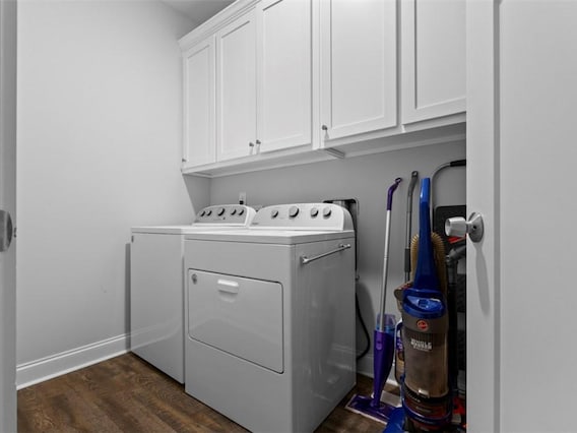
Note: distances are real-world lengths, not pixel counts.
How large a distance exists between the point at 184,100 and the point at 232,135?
71cm

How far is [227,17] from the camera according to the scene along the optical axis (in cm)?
210

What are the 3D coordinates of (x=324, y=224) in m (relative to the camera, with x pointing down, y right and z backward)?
(0.05, 0.21, -1.75)

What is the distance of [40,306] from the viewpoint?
1.74 meters

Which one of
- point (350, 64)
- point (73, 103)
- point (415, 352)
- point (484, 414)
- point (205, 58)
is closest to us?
point (484, 414)

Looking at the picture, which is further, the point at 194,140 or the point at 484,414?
the point at 194,140

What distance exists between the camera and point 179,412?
1.45 m

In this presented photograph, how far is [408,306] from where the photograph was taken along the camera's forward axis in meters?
1.21

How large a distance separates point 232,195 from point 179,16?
5.24 ft

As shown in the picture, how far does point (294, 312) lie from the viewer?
1232mm

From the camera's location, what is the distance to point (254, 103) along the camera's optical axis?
200 centimetres

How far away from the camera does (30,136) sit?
1715mm

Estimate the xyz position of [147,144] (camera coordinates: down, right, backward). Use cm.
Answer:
(-57, -112, -229)

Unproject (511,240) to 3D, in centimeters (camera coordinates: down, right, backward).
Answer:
(5, 47, -64)

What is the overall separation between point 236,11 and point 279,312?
2038mm

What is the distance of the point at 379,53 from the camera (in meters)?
1.47

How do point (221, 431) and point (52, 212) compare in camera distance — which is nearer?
point (221, 431)

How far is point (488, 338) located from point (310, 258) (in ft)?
2.42

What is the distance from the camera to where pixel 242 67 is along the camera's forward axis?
6.76ft

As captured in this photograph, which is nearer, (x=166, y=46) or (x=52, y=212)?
(x=52, y=212)

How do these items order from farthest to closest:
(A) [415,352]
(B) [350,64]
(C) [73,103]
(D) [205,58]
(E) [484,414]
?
1. (D) [205,58]
2. (C) [73,103]
3. (B) [350,64]
4. (A) [415,352]
5. (E) [484,414]

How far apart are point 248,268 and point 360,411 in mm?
919

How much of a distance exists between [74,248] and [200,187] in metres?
1.11
